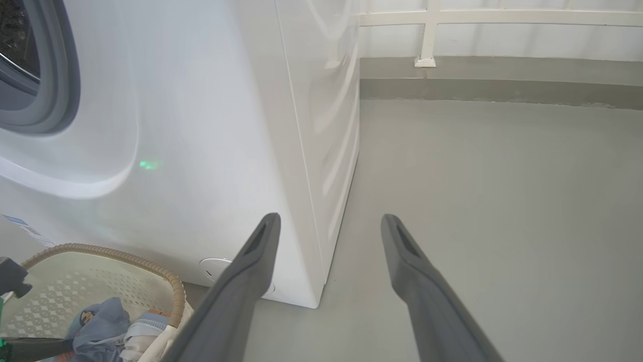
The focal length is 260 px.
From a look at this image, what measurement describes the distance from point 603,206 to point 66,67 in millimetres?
769

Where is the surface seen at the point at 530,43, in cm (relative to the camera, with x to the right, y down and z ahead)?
(69.9, -45.7, 81.8)

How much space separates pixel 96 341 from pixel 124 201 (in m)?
0.164

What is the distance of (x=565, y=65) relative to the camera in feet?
2.510

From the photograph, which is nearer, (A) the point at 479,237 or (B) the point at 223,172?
(B) the point at 223,172

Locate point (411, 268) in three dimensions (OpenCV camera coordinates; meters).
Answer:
(0.027, 0.026, 0.076)

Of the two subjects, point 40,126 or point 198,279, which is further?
point 198,279

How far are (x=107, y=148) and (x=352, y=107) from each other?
0.368 metres

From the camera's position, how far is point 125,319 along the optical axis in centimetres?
32.0

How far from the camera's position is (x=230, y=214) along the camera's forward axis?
0.229 m

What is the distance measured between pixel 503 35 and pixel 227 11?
1.040 metres

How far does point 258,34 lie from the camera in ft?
0.446

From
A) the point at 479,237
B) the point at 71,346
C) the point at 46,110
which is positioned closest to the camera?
the point at 46,110

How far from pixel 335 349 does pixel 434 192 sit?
345mm

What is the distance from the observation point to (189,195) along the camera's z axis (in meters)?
0.222

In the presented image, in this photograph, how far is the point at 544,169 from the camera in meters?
0.536

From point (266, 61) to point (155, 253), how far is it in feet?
1.046

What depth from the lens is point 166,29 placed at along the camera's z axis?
0.410 feet

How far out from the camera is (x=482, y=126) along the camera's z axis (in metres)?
0.675

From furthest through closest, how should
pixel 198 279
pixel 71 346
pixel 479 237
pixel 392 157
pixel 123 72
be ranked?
pixel 392 157
pixel 479 237
pixel 198 279
pixel 71 346
pixel 123 72

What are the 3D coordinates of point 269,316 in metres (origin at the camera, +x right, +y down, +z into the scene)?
(-0.076, 0.199, 0.376)

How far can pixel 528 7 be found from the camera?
709 millimetres

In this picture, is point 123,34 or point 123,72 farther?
point 123,72
